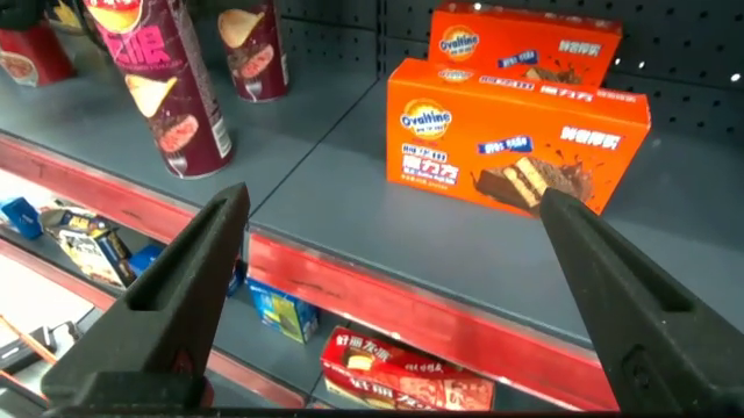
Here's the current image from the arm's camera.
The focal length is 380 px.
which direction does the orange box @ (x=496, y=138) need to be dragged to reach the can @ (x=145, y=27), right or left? left
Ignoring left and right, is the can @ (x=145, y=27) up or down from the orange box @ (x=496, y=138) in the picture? up
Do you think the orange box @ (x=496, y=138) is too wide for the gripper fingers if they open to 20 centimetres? no
